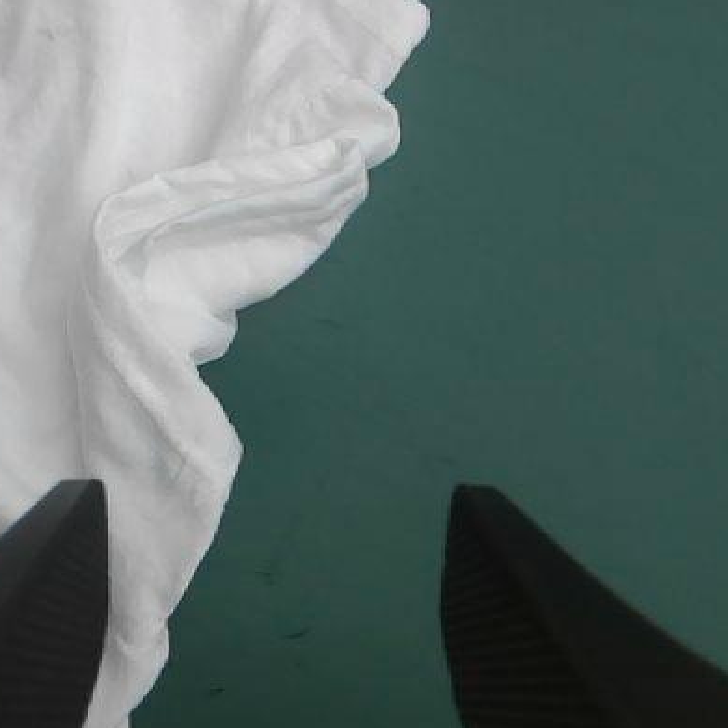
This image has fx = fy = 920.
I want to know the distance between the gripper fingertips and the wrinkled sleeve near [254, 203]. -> approximately 15.8 cm
